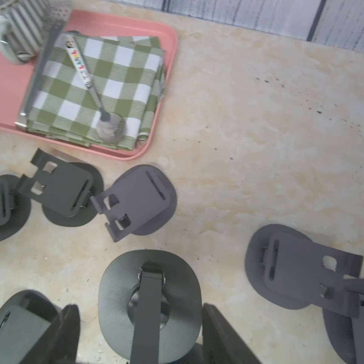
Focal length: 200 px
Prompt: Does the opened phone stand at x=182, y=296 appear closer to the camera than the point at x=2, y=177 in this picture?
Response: yes

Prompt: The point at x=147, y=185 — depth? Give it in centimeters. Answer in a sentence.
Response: Relative to the camera, the point at x=147, y=185 sits at a depth of 24.1 centimeters.

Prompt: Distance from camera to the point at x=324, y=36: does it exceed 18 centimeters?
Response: yes

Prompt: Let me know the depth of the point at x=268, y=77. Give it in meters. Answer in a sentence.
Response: The range from the camera to the point at x=268, y=77 is 0.331 meters.

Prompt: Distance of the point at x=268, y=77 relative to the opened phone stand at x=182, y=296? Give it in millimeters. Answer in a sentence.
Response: distance from the opened phone stand at x=182, y=296 to the point at x=268, y=77 is roughly 307 millimeters

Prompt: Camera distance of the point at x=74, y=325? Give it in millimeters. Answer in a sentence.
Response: Along the camera's viewing axis, the point at x=74, y=325 is 75 millimeters out.

